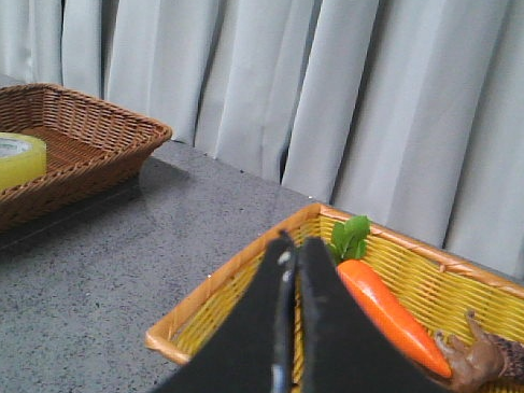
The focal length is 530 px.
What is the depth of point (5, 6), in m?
0.911
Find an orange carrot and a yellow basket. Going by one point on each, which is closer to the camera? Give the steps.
Orange carrot: pixel (381, 305), depth ≈ 48.1 cm
Yellow basket: pixel (434, 282), depth ≈ 53.1 cm
Comparison: 48.1 < 53.1
Closer: orange carrot
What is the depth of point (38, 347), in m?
0.405
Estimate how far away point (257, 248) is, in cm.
48.6
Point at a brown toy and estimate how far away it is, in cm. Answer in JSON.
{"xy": [493, 358], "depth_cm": 45.3}
